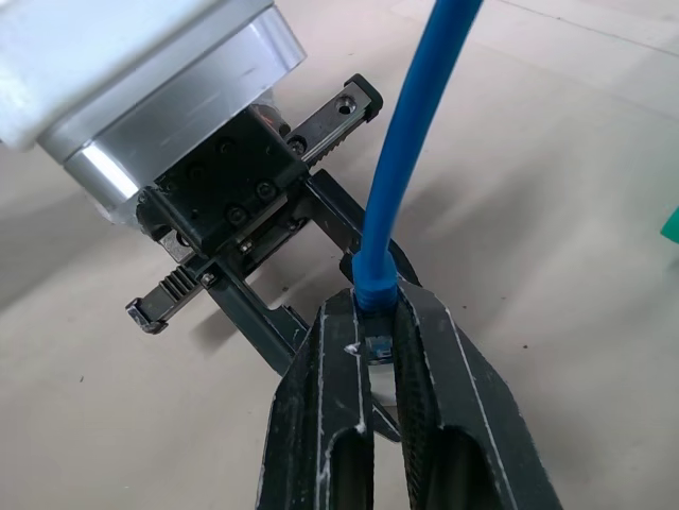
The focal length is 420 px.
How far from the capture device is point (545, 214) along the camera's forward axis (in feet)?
0.497

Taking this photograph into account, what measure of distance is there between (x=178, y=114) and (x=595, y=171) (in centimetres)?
15.4

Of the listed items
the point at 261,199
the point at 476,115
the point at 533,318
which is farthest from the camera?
the point at 476,115

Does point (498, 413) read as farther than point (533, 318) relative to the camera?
No

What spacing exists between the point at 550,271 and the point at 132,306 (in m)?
0.136

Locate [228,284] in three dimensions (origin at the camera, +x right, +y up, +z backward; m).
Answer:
(-0.030, -0.008, -0.119)

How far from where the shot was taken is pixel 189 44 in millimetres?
62

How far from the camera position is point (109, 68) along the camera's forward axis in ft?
0.191

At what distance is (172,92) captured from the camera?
6.3 centimetres

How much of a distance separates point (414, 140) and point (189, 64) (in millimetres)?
36

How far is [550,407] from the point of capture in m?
0.118

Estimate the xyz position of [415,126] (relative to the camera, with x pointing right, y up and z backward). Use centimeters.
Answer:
(1.2, 1.9, -6.2)

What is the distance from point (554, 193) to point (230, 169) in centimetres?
11.9

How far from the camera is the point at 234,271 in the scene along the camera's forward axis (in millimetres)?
120

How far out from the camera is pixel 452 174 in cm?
16.9

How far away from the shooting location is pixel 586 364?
122 mm

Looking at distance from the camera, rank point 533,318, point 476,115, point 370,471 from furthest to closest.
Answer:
point 476,115 > point 533,318 > point 370,471

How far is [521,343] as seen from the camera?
0.129 metres

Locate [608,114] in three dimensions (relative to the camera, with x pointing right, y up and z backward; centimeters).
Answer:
(11.3, 5.8, -17.0)

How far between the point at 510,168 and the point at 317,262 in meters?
0.085

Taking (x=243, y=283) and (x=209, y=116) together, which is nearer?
(x=209, y=116)

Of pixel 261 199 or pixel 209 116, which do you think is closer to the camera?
pixel 209 116

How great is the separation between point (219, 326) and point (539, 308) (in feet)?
0.366
